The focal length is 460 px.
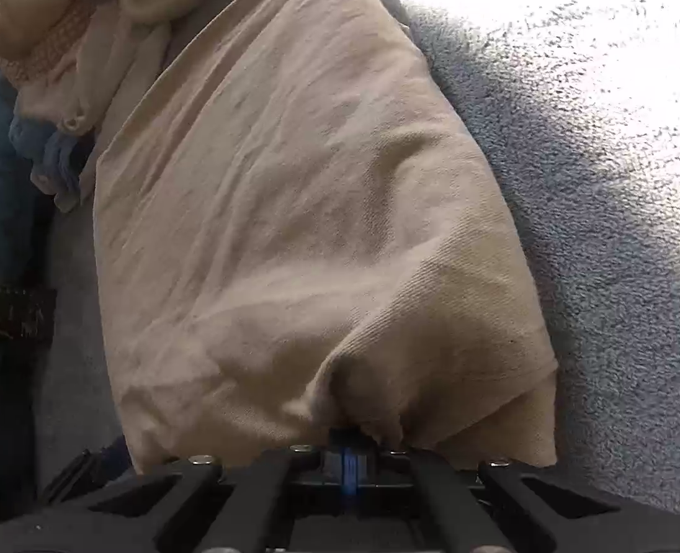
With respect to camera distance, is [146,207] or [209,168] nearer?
[209,168]

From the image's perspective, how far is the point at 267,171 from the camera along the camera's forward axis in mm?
174

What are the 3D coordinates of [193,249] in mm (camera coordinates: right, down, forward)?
(-67, -13, 204)

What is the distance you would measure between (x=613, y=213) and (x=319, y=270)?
93 millimetres

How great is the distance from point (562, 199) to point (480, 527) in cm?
10.2

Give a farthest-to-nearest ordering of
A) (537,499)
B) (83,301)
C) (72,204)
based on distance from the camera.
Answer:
1. (72,204)
2. (83,301)
3. (537,499)

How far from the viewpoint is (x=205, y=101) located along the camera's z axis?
230mm

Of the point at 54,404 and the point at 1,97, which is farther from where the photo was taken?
the point at 1,97

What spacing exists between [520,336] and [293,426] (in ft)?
0.253

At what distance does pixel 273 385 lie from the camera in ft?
0.489

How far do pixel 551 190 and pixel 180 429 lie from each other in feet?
0.561

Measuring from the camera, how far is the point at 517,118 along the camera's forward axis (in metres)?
0.142

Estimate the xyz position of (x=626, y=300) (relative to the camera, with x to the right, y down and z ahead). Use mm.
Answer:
(79, 5, 110)

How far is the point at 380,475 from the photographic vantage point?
0.302 feet

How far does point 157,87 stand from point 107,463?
23.6 centimetres

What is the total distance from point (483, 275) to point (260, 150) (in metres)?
0.109

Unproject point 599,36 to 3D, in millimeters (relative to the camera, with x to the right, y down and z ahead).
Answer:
(88, -86, 127)

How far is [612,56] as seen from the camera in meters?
0.123

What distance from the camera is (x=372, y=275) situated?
13.2 cm

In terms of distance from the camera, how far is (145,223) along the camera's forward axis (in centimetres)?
24.4

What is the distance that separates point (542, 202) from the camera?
5.23 inches

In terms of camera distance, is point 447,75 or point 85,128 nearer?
point 447,75

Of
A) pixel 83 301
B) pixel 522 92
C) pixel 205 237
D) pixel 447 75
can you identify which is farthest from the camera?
pixel 83 301
